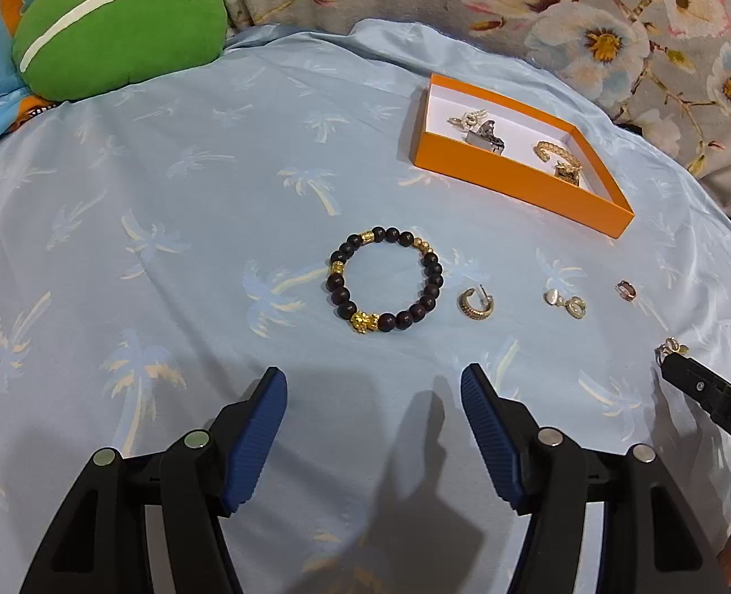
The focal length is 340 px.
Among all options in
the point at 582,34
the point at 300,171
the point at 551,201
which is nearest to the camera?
the point at 300,171

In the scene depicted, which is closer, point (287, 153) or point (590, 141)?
point (287, 153)

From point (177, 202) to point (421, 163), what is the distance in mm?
179

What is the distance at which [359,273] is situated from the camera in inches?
6.80

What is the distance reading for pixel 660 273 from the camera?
0.240 meters

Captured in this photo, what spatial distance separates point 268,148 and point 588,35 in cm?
52.3

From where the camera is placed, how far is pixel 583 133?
373 millimetres

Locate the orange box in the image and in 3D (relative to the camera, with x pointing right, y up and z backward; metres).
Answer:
[517, 181], at (0.120, 0.090, -0.243)

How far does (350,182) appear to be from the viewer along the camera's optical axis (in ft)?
0.731

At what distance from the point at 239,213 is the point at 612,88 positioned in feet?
2.071

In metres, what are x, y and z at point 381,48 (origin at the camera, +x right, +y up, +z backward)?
(0.021, 0.344, -0.386)

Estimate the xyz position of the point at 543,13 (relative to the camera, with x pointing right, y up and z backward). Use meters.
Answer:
(0.270, 0.428, -0.334)

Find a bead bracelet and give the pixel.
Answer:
(385, 279)

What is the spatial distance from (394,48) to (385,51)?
17 millimetres

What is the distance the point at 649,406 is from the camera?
0.479 ft

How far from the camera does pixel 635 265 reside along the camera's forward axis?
0.237 metres

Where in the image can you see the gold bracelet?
[555,156]

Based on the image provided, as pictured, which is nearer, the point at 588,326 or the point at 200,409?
the point at 200,409

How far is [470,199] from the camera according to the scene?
0.238 m

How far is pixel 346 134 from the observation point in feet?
0.883
